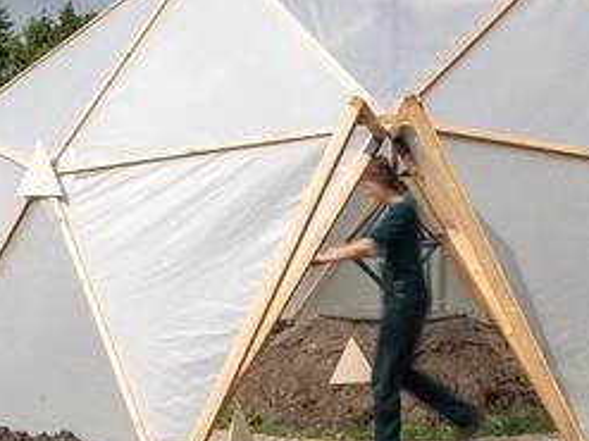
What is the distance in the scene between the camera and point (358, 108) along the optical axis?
8.10m

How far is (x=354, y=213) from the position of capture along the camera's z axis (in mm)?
13297

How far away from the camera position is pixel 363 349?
1146 cm

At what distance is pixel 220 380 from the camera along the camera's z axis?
818 cm

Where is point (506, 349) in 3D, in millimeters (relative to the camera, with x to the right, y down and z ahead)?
(1709, 1034, 11412)

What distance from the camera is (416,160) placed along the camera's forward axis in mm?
8286

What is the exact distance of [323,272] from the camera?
13493 mm

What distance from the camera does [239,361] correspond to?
8.12 meters

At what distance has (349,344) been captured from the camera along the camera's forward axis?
35.5 ft

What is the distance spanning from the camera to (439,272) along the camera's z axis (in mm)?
13459
